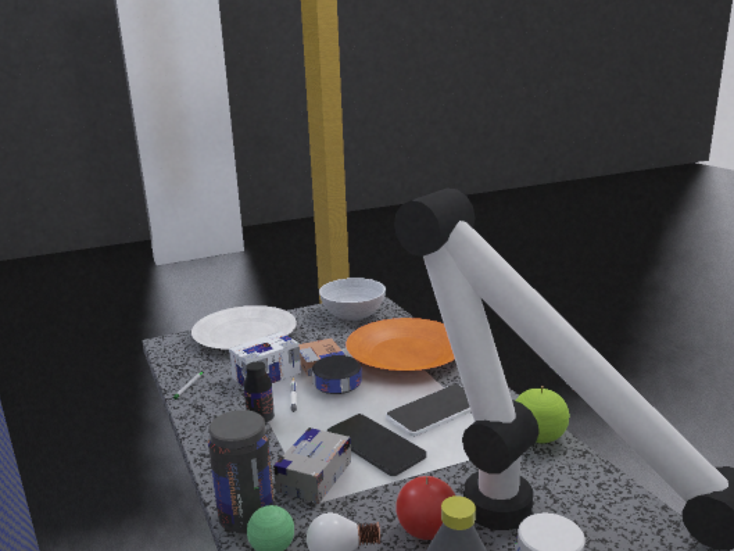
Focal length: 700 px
(1) How far apart, point to point, are the plate located at 401,344 and the phone located at 379,444? Round it.
Solution: 34cm
(2) Out of the bowl located at 351,294 and pixel 575,467, which one is the farther away?
Solution: The bowl located at 351,294
(3) Quick one: depth of pixel 307,36? Round it.
Solution: 223cm
(4) How far away does the plate located at 401,344 sit from the point where this was shot? Round it.
Solution: 134cm
